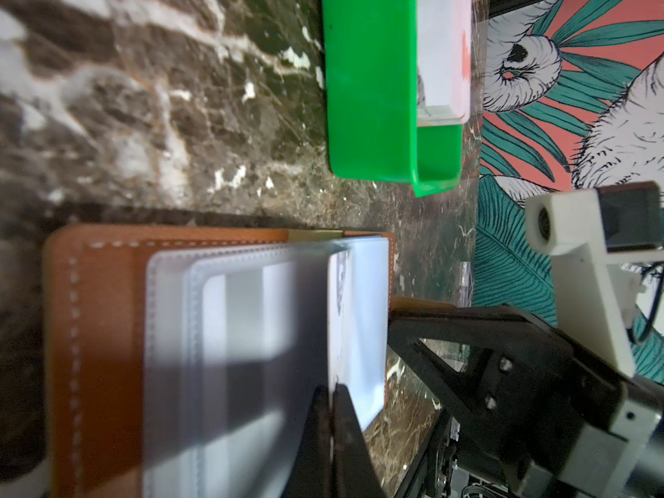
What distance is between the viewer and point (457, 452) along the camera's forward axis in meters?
0.362

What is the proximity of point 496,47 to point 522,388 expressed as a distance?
762 mm

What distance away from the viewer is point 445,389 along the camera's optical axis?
0.531 feet

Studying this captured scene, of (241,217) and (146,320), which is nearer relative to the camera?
(146,320)

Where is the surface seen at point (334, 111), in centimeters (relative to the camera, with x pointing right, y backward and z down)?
(0.1, -11.2, -5.3)

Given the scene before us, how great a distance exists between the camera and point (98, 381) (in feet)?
0.181

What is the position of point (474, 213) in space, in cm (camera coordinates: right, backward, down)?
(27.7, -54.5, -6.6)

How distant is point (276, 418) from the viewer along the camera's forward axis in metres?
0.095

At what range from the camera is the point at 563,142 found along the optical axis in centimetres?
56.9

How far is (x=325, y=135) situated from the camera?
120 millimetres

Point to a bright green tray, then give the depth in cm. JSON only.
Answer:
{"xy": [369, 108], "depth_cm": 10.1}

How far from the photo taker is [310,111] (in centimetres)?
11.0

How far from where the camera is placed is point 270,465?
0.093 metres

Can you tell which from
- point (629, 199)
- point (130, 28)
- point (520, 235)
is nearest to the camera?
point (130, 28)

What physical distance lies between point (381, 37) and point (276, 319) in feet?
0.311

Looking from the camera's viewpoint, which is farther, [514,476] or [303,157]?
[514,476]

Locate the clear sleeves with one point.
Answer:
(241, 345)

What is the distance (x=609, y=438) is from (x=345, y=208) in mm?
141

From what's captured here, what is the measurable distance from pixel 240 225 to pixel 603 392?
0.162 meters
